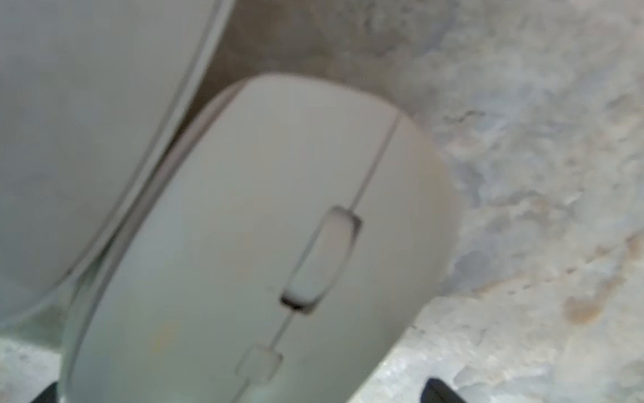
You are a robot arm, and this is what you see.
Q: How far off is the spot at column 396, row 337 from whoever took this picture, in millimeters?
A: 85 mm
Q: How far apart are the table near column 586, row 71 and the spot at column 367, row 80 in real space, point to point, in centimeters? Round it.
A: 4 cm
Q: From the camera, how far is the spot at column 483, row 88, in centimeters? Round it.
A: 7 cm
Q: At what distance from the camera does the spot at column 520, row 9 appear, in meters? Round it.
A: 0.07 m
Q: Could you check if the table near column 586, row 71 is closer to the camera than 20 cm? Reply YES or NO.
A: YES
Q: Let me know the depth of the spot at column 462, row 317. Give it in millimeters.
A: 109 mm
